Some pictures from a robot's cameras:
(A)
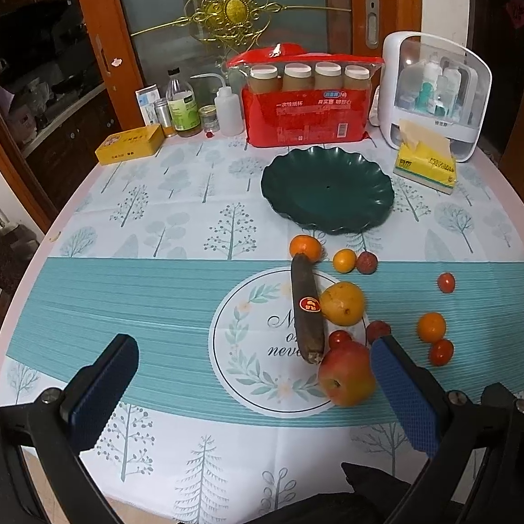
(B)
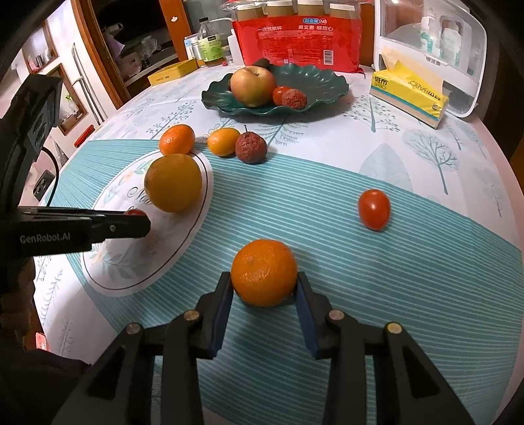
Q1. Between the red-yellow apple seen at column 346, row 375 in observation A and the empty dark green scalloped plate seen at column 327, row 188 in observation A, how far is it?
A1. 34.8 centimeters

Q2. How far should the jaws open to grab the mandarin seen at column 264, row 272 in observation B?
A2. 3.7 centimeters

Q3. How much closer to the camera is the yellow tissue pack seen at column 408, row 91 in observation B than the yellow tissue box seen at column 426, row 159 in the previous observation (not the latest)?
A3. 24.9 centimeters

